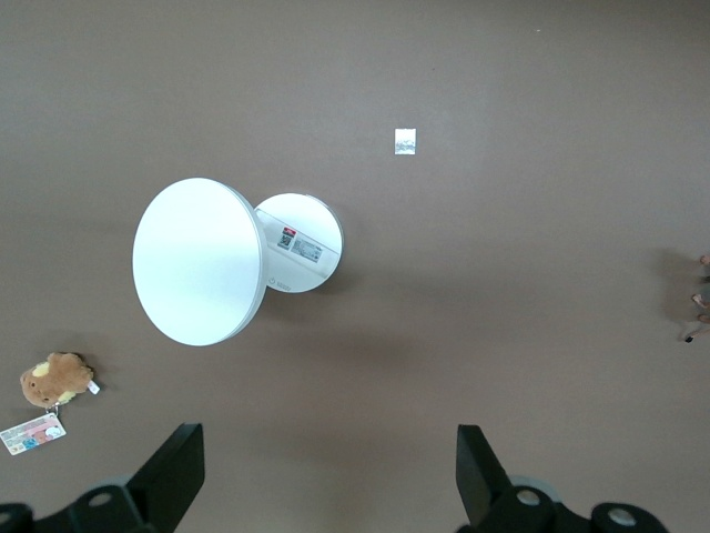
Please report the distance between the lens and the white disc stand at <199, 261>. Answer in a sentence.
It's roughly 11.5 in from the lens.
Estimate the true distance between the small sticker at <406, 141> and the brown tagged plush at <53, 381>. Tell me briefly.
Somewhere around 21.3 in.
Please determine how far apart the point at <107, 489> and the white disc stand at <199, 261> are. Answer in a sentence.
I get 7.9 in.
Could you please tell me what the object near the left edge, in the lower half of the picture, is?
It is a small brown plush toy with a printed tag attached to it.
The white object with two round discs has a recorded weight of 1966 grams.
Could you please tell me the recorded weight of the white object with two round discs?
1966 grams
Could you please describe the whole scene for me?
A white object with two round discs lies on a plain grayish-brown surface, with a small tagged plush toy to its left and a little pale sticker above and to its right. Part of another small object shows at the right edge. Two black gripper fingers reach in from the bottom.
How much distance separates the camera from the small sticker at <406, 141>? Tell me briefly.
Roughly 20.2 in from the viewpoint.
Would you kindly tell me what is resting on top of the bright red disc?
The large disc is actually white rather than red, and nothing is resting on it.
